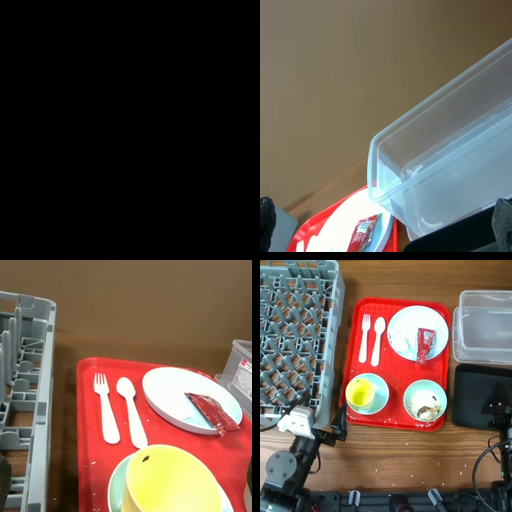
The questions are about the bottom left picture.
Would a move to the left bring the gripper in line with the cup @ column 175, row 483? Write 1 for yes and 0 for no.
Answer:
0
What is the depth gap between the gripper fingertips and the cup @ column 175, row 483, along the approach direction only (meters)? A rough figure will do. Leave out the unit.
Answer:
0.08
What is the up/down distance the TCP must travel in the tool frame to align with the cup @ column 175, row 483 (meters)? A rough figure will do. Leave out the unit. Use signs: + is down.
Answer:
0.11
